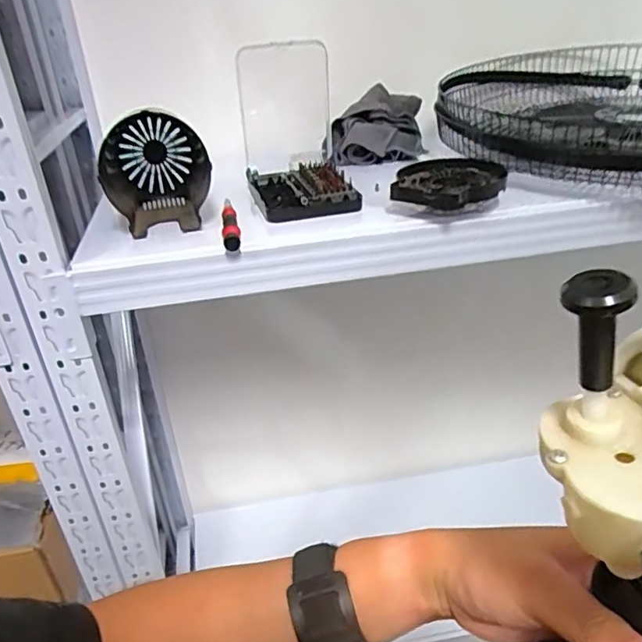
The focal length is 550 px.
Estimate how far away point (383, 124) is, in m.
0.772
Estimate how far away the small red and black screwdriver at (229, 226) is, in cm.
57.9
